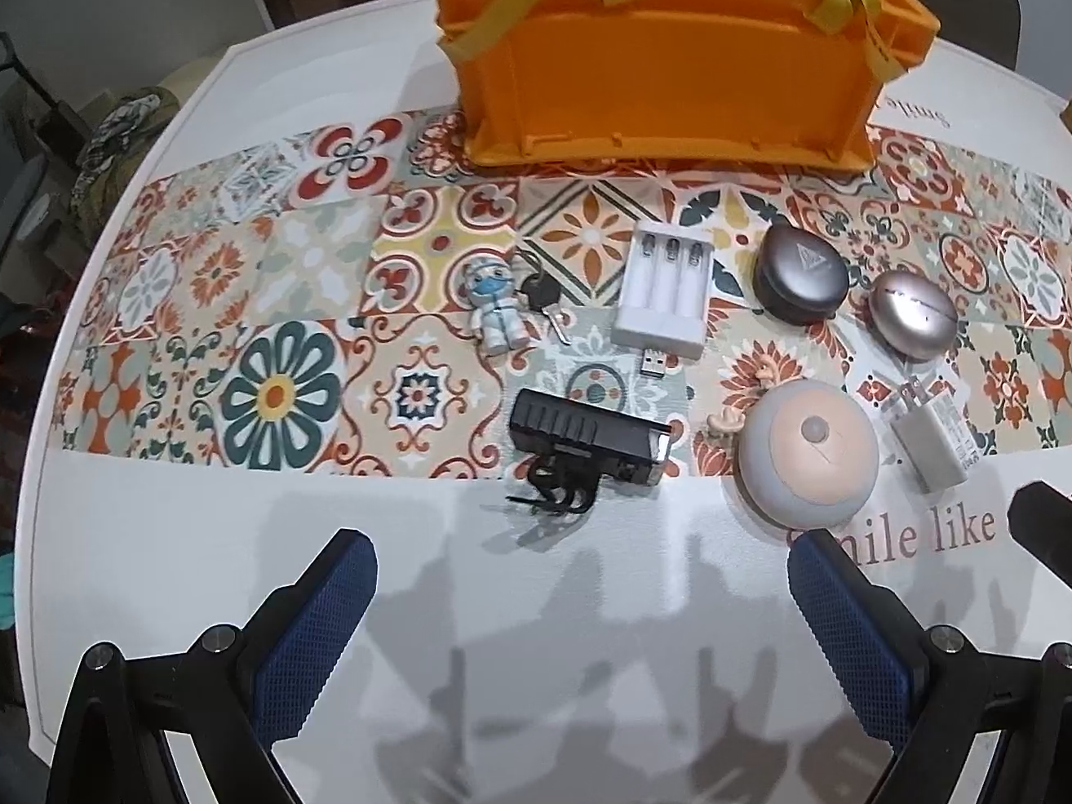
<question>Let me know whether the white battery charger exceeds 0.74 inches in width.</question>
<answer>yes</answer>
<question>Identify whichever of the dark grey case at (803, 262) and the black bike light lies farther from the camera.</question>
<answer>the dark grey case</answer>
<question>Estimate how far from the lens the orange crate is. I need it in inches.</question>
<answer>~9.2 inches</answer>
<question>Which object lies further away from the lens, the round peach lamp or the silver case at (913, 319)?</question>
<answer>the silver case</answer>
